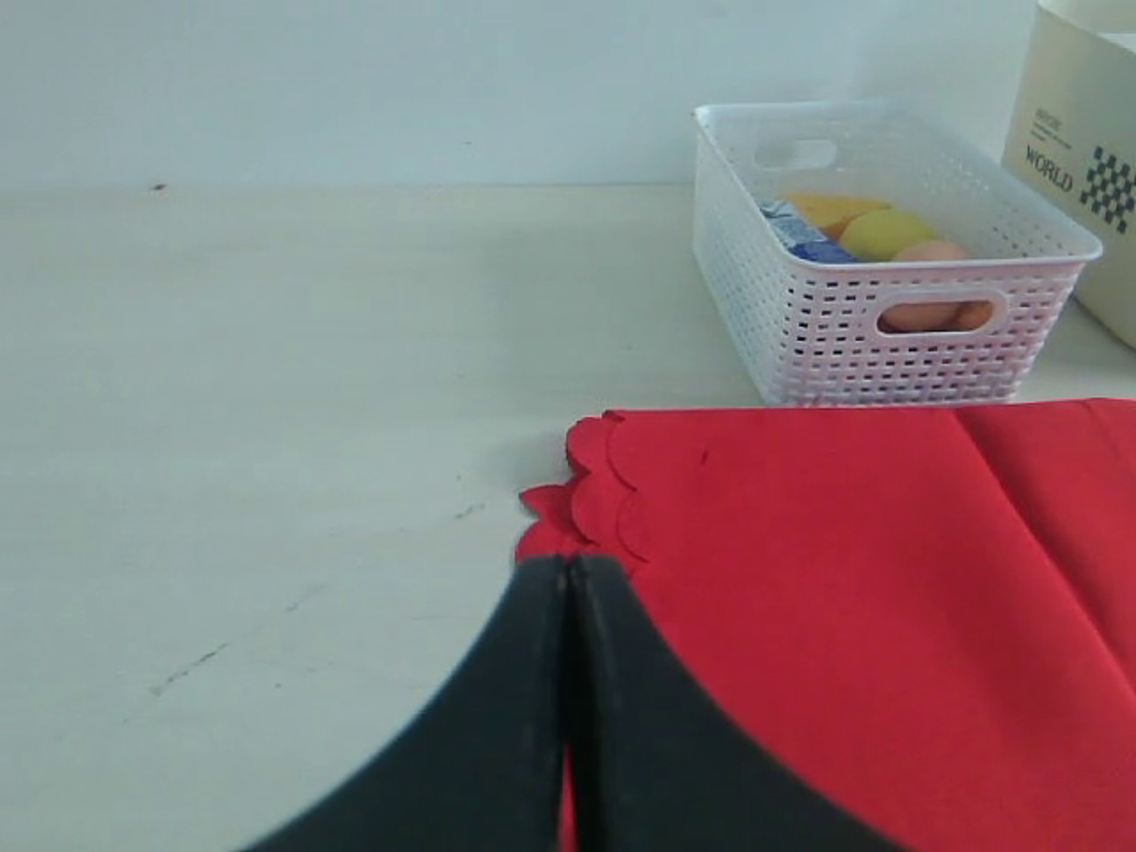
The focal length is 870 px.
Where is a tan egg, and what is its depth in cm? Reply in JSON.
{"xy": [913, 318], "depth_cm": 40.1}
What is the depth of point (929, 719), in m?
0.292
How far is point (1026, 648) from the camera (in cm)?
31.4
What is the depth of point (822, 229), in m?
0.521
